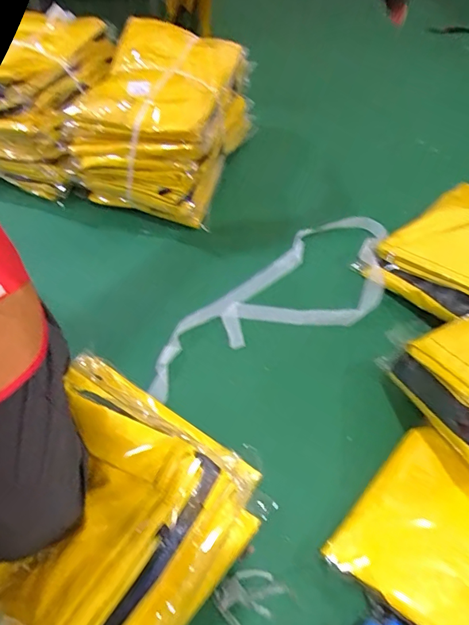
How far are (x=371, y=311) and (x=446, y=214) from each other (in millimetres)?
239

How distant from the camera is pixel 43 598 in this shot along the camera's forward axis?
407mm

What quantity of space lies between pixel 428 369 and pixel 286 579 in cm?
33.4

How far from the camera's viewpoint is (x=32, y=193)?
953 mm

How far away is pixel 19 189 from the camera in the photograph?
0.95 metres

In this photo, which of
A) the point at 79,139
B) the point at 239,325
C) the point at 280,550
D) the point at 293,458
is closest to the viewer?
the point at 280,550

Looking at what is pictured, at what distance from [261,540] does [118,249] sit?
0.58 meters

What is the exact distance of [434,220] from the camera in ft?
2.77

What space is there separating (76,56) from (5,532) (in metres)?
0.93

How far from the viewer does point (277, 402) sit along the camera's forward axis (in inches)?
28.78

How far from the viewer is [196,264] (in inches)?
34.25

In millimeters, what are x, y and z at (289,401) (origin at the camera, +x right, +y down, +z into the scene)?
(89, 143, 729)

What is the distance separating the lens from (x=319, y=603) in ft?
1.87

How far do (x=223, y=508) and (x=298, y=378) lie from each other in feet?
0.96

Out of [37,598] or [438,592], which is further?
[438,592]

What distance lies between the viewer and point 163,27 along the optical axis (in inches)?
37.10

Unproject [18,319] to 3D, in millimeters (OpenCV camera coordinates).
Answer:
(-225, 7, 471)

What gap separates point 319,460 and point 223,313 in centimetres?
29.0

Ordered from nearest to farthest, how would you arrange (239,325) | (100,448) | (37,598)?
(37,598) → (100,448) → (239,325)

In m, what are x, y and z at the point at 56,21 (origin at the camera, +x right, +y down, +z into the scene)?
(-0.383, -0.625, 0.974)

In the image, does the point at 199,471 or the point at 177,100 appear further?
the point at 177,100

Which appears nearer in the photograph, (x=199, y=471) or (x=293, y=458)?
(x=199, y=471)

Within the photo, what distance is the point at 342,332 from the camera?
2.546 feet
